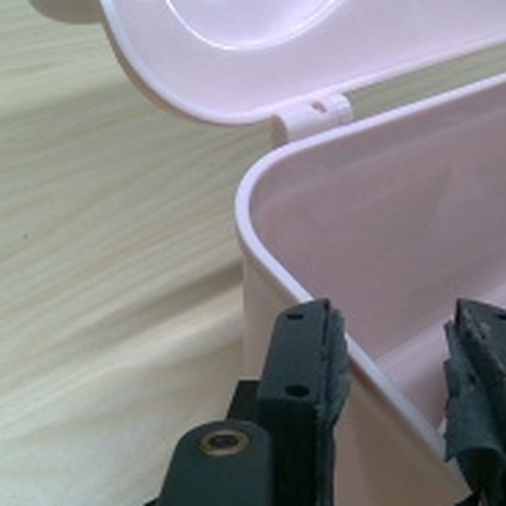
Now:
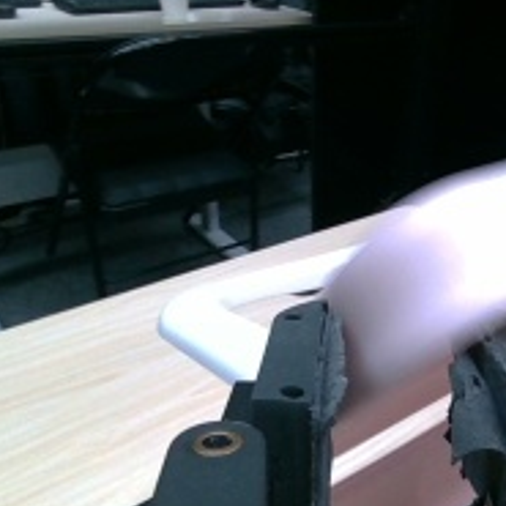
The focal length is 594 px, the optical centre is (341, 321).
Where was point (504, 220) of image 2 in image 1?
out of view
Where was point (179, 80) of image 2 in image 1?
out of view
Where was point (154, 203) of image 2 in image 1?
out of view
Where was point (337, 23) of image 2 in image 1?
out of view
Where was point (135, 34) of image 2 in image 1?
out of view
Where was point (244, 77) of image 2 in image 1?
out of view
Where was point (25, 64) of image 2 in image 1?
out of view
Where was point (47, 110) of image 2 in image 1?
out of view
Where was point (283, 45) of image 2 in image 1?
out of view
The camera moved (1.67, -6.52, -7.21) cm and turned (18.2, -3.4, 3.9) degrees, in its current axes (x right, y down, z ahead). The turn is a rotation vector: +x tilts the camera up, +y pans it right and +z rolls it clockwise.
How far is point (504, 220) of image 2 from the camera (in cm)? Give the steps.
In image 1: out of view, so can't triangulate
Depth by eye ~ 9.4 cm
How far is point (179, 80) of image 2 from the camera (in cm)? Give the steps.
In image 1: out of view, so can't triangulate
Depth by eye ~ 118.0 cm
